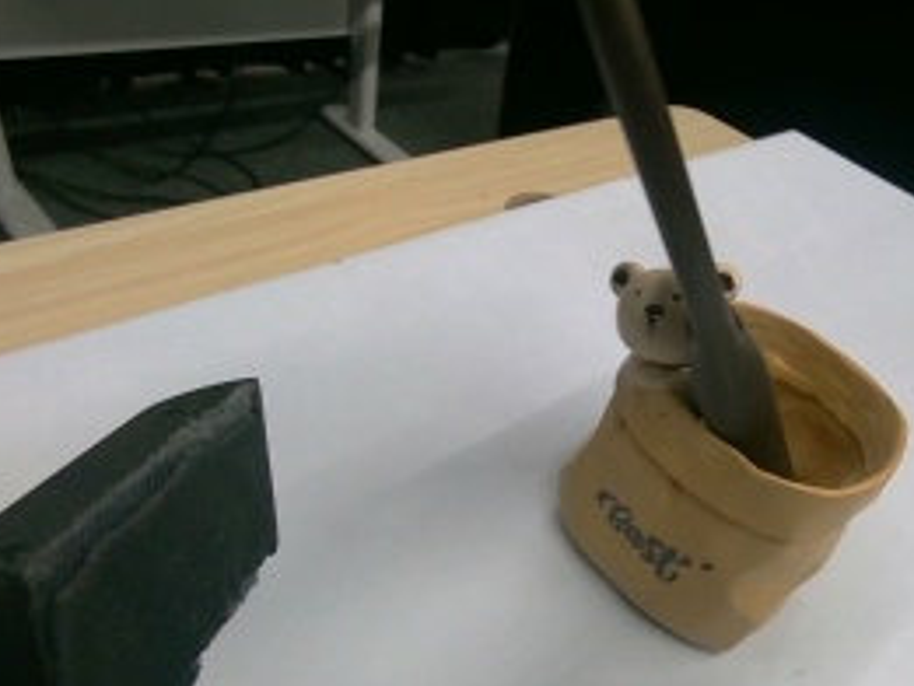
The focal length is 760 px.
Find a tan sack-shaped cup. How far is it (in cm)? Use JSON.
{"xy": [705, 533], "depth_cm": 19.9}
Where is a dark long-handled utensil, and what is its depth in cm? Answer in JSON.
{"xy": [730, 376], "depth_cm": 16.7}
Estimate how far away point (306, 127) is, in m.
1.784
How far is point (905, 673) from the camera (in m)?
0.240
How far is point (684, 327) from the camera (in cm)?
18.8
